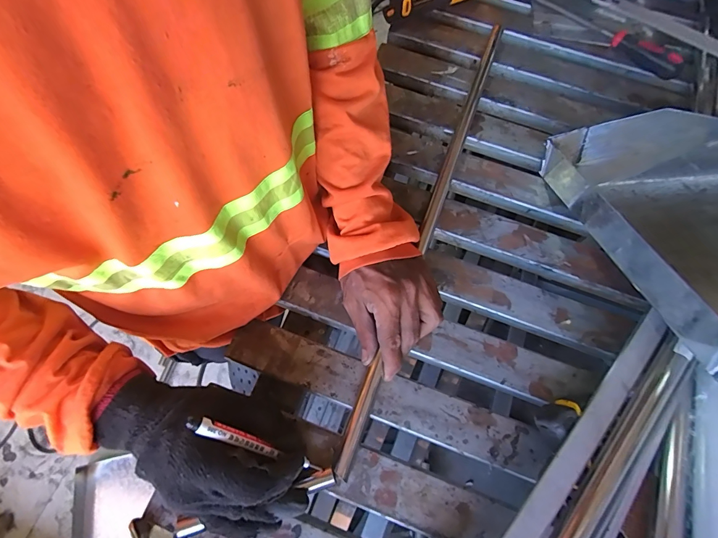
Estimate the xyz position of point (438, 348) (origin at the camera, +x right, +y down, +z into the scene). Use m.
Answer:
(0.086, 0.086, 0.392)

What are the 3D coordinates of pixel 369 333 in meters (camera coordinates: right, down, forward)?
(0.011, 0.066, 0.370)

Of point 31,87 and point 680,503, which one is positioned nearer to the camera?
point 31,87

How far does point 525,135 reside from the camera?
501mm

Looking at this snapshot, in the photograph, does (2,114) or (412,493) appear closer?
(2,114)

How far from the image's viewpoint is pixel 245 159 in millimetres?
244

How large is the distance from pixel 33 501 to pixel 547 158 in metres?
1.553

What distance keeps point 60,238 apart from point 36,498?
52.68 inches

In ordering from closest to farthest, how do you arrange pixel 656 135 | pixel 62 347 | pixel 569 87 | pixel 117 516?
pixel 62 347 < pixel 656 135 < pixel 569 87 < pixel 117 516

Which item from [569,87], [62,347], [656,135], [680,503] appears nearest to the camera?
[62,347]

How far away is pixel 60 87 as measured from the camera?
0.145 m

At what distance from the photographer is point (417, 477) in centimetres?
34.7

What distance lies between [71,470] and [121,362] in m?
1.122

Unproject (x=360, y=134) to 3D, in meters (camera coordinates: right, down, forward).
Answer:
(0.001, -0.130, 0.352)

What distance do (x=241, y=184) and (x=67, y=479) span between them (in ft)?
4.279

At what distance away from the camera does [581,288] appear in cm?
43.7

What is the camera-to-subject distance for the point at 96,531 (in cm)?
102.3

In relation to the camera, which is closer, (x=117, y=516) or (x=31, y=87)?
(x=31, y=87)

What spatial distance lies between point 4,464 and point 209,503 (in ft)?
4.329

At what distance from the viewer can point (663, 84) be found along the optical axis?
541 mm

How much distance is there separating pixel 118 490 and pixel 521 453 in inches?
47.97

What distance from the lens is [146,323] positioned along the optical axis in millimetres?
356

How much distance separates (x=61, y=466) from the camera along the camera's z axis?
108.3 centimetres
